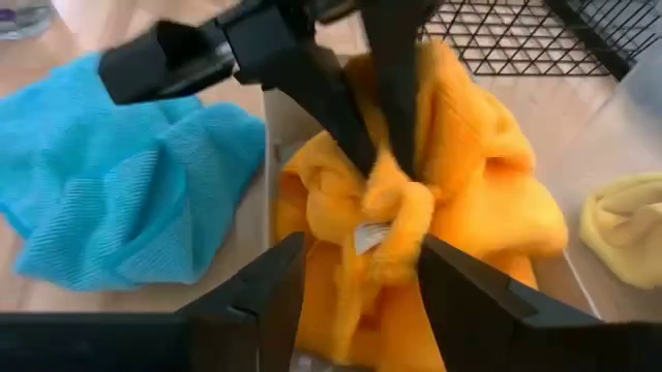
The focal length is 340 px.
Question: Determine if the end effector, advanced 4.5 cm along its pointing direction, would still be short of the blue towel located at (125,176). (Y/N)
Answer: Y

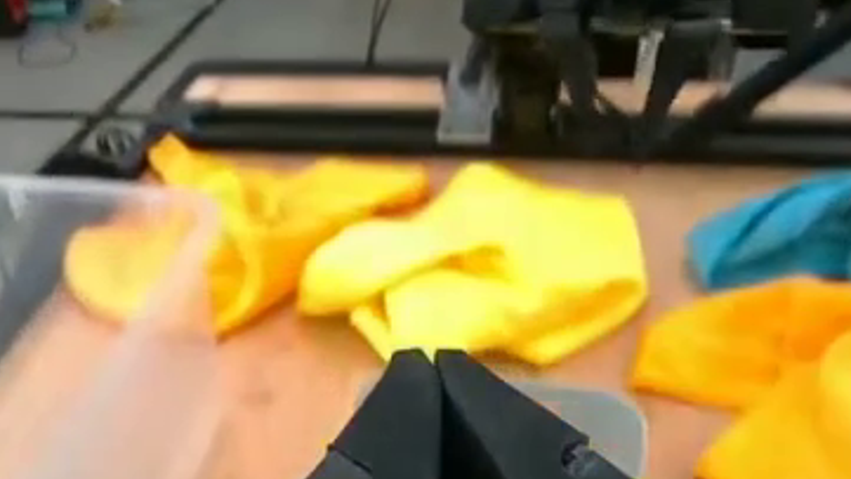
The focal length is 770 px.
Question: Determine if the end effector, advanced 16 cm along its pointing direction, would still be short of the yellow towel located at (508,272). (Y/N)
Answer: Y

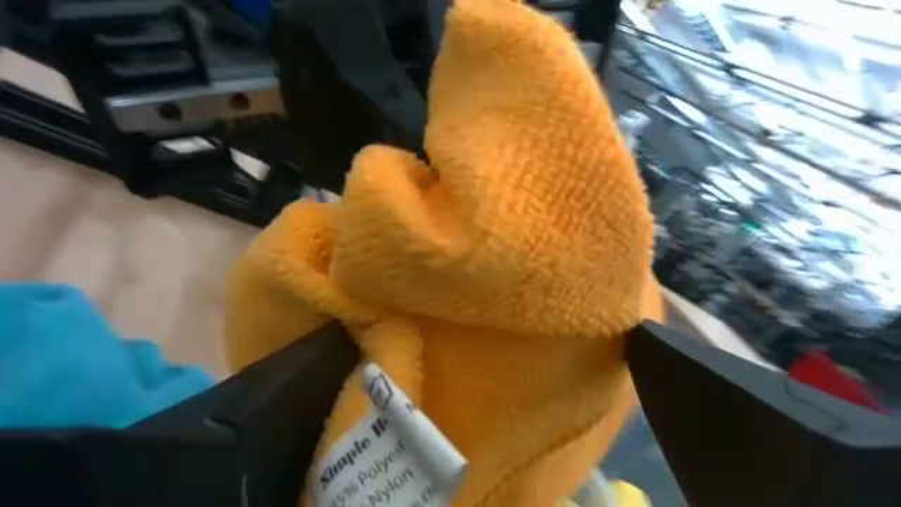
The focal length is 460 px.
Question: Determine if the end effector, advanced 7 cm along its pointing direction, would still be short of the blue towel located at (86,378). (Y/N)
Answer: Y

